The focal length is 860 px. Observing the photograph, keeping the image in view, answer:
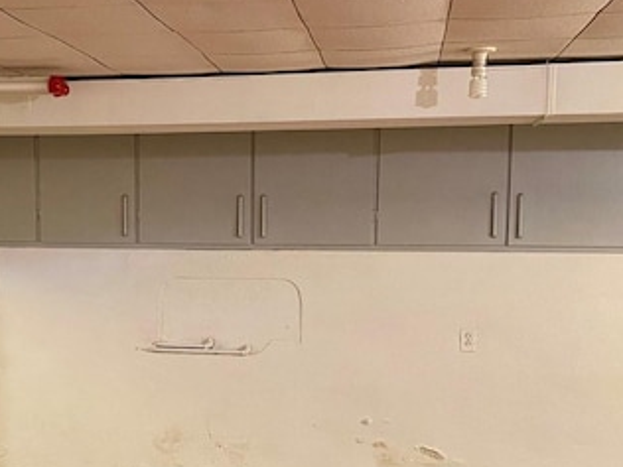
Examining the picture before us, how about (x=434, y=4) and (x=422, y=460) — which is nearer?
(x=434, y=4)

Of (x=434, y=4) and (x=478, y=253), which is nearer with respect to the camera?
(x=434, y=4)

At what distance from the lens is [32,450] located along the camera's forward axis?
4.98 metres

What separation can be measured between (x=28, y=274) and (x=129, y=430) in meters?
1.11

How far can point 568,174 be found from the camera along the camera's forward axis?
4.69 m

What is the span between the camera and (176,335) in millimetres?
4923

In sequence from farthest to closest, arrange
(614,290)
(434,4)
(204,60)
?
(614,290)
(204,60)
(434,4)

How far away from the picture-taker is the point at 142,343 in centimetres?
494

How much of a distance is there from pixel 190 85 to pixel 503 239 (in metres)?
1.85

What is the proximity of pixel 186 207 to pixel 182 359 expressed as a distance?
34.6 inches

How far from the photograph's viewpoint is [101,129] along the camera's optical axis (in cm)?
420

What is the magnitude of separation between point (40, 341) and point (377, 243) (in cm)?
207

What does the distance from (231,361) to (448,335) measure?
1.21 meters

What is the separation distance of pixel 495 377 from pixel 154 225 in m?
2.06

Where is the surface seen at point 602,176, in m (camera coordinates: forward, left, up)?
(4.67, -1.45, 0.27)

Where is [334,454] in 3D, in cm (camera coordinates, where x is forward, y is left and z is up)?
(482, -13, -124)

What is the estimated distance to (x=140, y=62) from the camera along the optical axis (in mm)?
3768

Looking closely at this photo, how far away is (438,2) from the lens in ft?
9.71

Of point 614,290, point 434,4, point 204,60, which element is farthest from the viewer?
point 614,290

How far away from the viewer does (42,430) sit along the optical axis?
4.98m

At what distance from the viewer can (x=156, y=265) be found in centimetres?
493

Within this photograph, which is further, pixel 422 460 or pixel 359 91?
pixel 422 460

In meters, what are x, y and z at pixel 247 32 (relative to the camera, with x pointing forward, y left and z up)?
(3.27, 0.25, 0.74)
